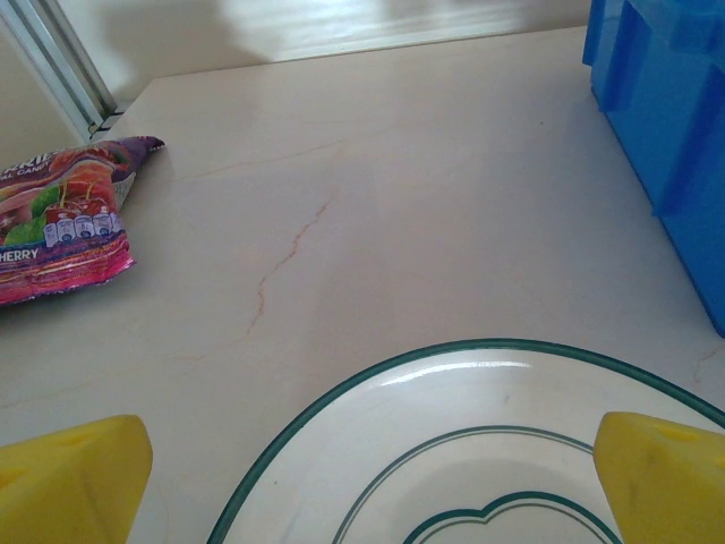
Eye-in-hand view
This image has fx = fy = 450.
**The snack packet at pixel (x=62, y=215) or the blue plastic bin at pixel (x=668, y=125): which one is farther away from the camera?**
the snack packet

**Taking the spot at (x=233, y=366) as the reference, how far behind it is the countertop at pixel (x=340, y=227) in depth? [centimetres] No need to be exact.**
5cm

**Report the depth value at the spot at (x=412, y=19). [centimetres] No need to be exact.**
39cm

